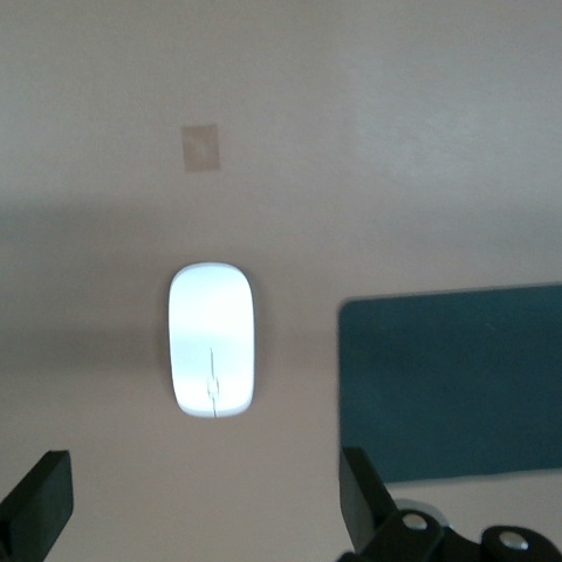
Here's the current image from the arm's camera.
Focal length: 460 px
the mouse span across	0.061m.
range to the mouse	0.319m.
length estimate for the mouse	0.117m.
